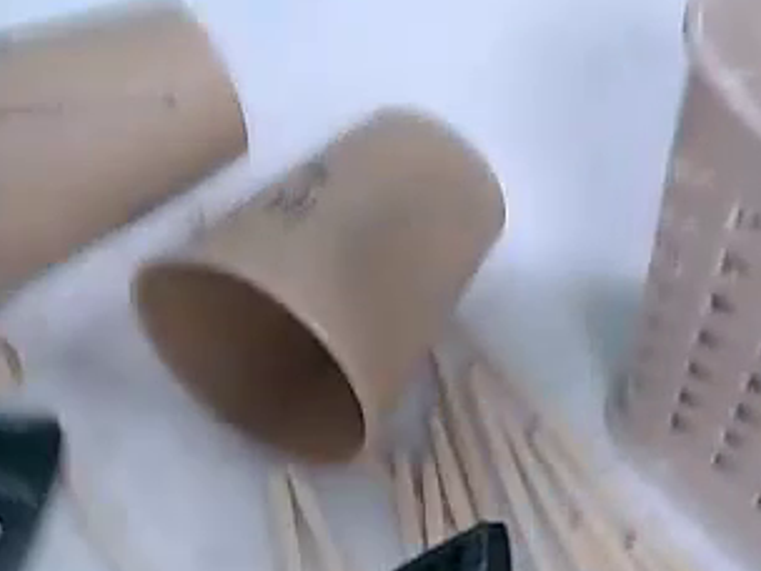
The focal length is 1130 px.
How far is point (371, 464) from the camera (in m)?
0.34
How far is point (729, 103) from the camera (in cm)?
18.9
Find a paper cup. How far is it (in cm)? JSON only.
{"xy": [336, 309], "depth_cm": 26.8}
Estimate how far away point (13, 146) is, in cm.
29.0
